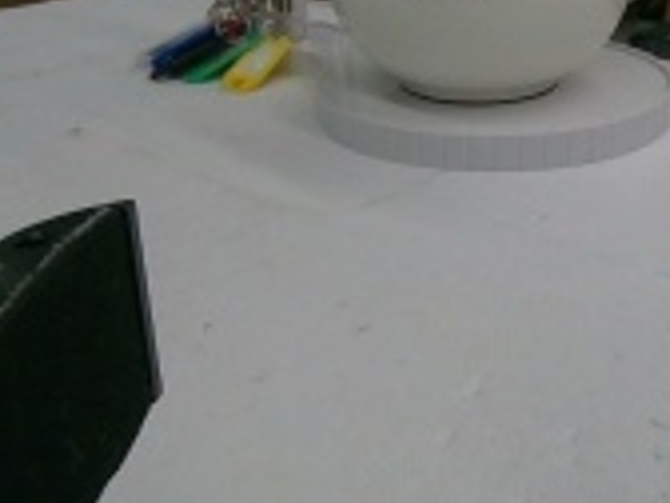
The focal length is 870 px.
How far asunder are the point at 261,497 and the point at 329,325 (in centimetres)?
6.5

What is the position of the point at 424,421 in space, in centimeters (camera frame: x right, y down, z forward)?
(2.1, 3.9, 20.1)

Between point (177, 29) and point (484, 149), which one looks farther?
point (177, 29)

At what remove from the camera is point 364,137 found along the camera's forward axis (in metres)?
0.354

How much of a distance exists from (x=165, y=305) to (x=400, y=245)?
74 mm

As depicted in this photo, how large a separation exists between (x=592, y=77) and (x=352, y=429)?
241 millimetres

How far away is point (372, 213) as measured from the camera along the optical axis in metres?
0.303

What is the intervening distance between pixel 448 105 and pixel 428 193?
64 mm

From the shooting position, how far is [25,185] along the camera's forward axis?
0.357 m

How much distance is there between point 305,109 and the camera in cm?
41.2

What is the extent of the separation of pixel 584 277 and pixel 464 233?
1.85 inches

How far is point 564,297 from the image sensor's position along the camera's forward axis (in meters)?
0.239

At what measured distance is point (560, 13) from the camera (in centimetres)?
31.7

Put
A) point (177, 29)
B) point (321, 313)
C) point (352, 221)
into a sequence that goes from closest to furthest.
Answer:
point (321, 313), point (352, 221), point (177, 29)

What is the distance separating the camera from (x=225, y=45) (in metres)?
0.490

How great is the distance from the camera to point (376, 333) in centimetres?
23.5

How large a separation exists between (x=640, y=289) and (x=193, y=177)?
0.595ft

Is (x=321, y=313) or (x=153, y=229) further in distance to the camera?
(x=153, y=229)

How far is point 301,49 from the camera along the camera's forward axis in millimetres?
472

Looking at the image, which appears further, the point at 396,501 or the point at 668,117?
the point at 668,117

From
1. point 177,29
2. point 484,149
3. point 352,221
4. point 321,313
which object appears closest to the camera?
point 321,313

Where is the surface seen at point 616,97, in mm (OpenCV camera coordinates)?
(119, -65, 351)

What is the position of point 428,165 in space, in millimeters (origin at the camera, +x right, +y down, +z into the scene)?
(37, -34, 336)
